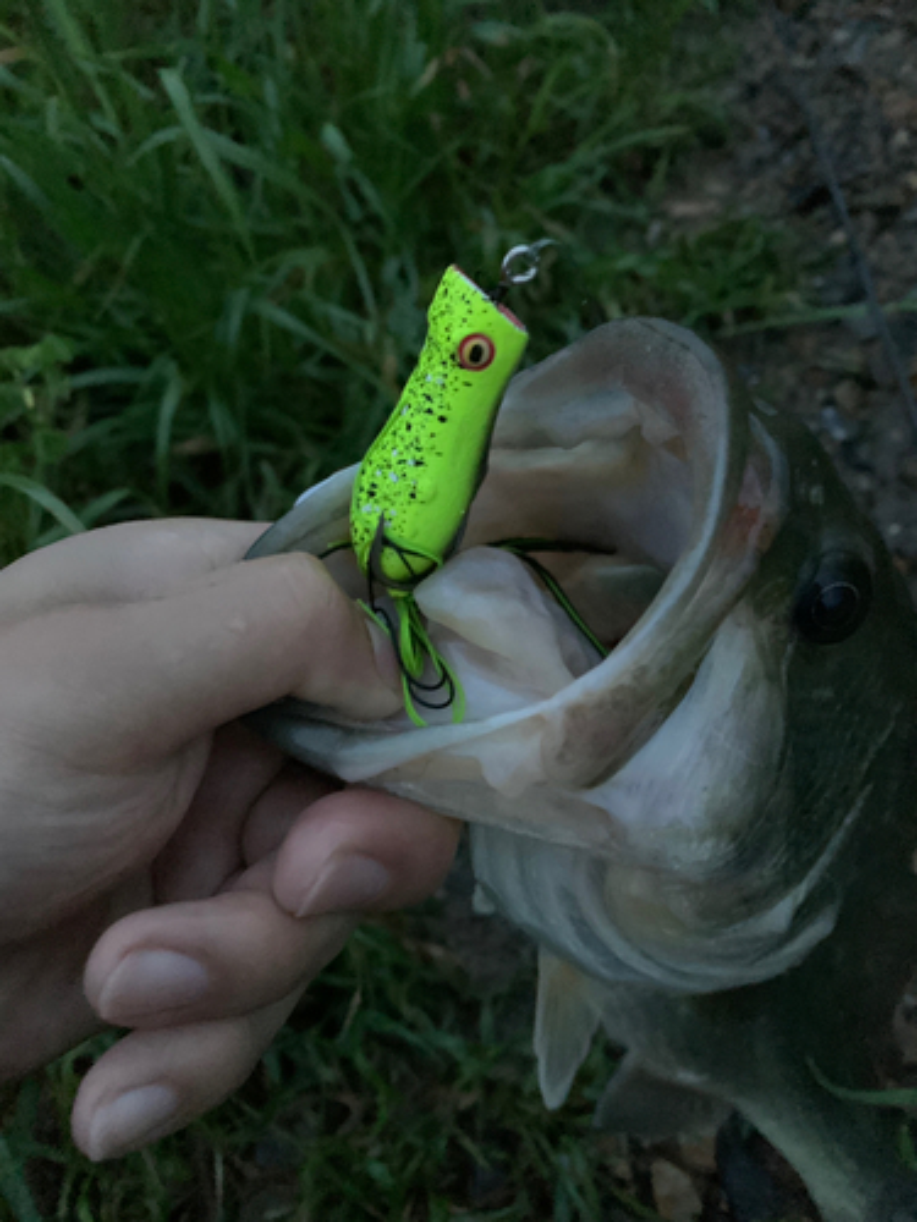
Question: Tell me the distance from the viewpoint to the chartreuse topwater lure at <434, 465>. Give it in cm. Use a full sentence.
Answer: From the viewpoint of this photo, the chartreuse topwater lure at <434, 465> is 20.2 cm away.

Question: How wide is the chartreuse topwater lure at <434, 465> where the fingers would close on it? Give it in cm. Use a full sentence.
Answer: The real width of the chartreuse topwater lure at <434, 465> is roughly 1.5 cm.

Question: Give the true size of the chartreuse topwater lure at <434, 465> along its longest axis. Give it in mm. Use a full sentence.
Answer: Based on the photo, the length of the chartreuse topwater lure at <434, 465> is estimated at 63 mm.

